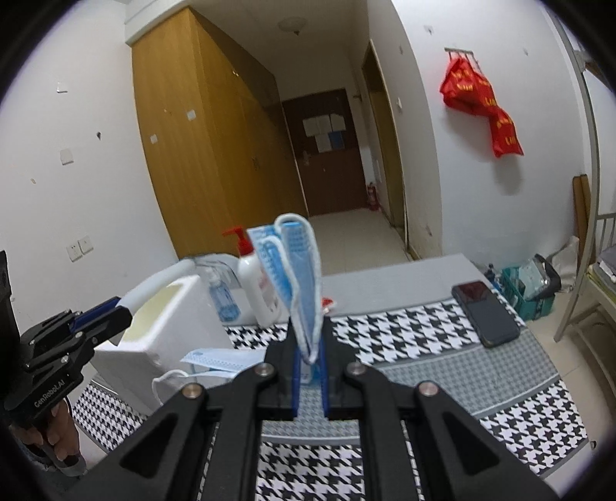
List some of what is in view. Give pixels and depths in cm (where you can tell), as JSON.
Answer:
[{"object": "small clear blue bottle", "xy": [223, 296]}, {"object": "desk", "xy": [443, 366], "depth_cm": 27.0}, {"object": "dark phone", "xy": [485, 312], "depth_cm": 31.2}, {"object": "folded light-blue face mask", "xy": [298, 278], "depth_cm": 10.0}]

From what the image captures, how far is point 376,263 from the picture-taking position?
2.137 m

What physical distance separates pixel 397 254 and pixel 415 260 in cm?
28.9

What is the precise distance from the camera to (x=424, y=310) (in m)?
0.383

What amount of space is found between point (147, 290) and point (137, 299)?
12mm

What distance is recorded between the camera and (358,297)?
472 millimetres

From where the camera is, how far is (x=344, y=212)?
3.831 m

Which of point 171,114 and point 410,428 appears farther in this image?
point 171,114

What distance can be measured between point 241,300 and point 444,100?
51.41 inches

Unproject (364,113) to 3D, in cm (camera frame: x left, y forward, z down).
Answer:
(-81.1, 285.9, -214.4)

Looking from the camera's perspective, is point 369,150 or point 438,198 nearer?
point 438,198

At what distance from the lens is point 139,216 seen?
4.208 ft

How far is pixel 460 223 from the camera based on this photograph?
1.168 m

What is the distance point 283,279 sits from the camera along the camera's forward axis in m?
0.099

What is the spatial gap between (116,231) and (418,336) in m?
1.566

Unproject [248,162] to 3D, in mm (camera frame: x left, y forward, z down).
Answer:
(505, 1824, -846)

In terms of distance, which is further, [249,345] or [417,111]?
[417,111]

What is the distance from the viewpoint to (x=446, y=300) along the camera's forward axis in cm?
38.9
